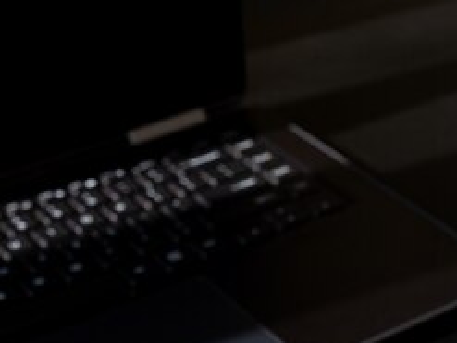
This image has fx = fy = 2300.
I'm trying to figure out if pixel (315, 45) or pixel (56, 288) is closer to the camera. Which?
Answer:
pixel (56, 288)
I want to know how far the laptop hinge is from the camera. (Unit: m) Digits only.
Answer:
1.220
Not the pixel distance, the real one: how far is the laptop hinge seen at (165, 127) from pixel (56, 288), in m? Digits only.
Answer:
0.173
What's the distance from my viewpoint to pixel (161, 164), in m? Digits only.
Answer:
1.171
